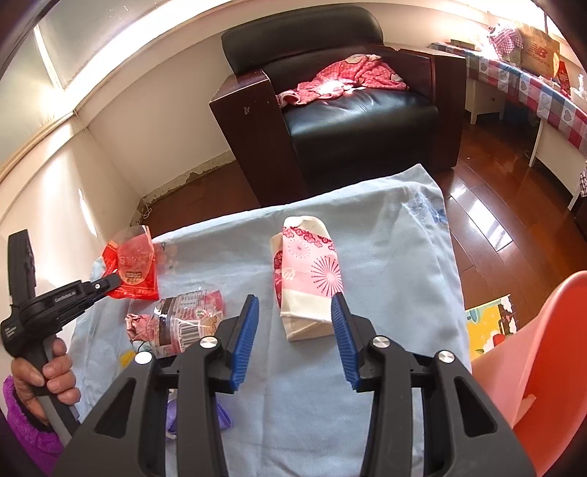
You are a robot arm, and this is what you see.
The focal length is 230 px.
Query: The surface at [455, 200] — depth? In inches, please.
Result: ~29.3 in
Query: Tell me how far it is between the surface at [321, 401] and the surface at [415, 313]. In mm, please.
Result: ~90 mm
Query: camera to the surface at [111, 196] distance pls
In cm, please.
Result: ~108.6 cm
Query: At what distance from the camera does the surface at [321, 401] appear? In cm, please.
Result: ~12.8 cm
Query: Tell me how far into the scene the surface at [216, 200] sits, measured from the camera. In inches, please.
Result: ~46.3 in
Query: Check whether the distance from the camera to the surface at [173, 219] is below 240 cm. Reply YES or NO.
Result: YES
